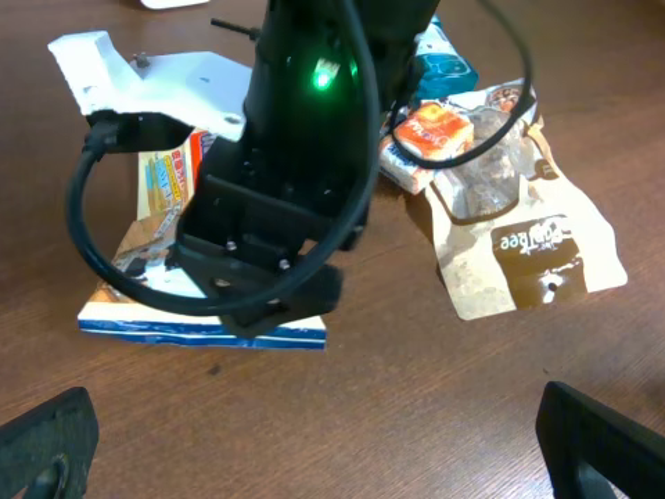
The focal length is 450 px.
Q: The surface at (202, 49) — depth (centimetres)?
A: about 44.6 cm
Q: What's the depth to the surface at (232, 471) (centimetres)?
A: about 24.9 cm
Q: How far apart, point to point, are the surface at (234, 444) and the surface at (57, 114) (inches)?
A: about 11.7 in
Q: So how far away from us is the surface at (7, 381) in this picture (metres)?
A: about 0.246 m
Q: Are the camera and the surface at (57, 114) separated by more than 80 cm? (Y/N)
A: N
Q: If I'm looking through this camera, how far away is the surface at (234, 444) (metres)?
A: about 0.257 m
